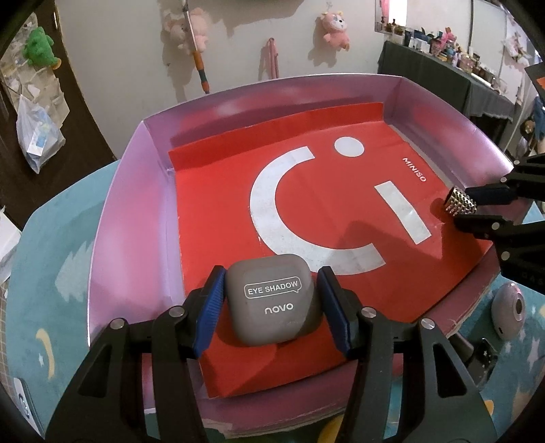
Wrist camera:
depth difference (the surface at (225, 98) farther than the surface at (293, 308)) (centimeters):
7.4
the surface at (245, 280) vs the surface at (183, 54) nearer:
surface at (245, 280)
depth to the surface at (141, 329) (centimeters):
6.5
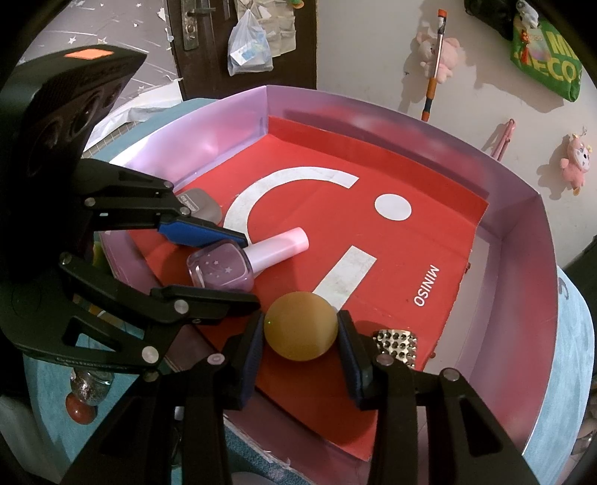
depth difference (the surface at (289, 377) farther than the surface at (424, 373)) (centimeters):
3.9
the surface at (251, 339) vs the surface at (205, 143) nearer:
surface at (251, 339)
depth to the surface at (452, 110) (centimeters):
69.6
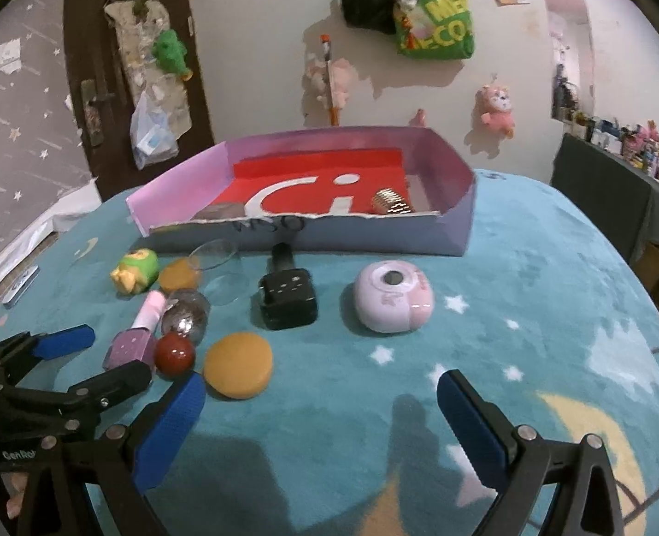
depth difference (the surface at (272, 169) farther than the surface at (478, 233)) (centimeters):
16.0
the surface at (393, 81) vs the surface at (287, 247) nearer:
surface at (287, 247)
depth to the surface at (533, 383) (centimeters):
11.5
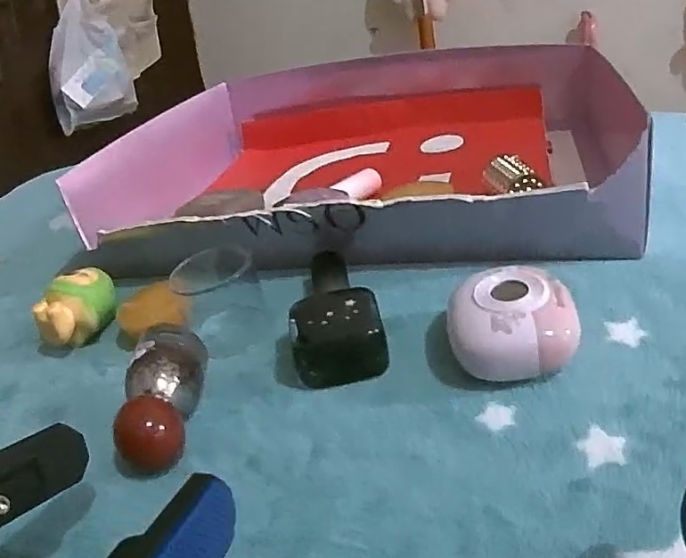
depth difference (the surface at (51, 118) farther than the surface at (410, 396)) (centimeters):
81.5
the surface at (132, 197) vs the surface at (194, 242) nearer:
surface at (194, 242)
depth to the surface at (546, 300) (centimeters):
17.5
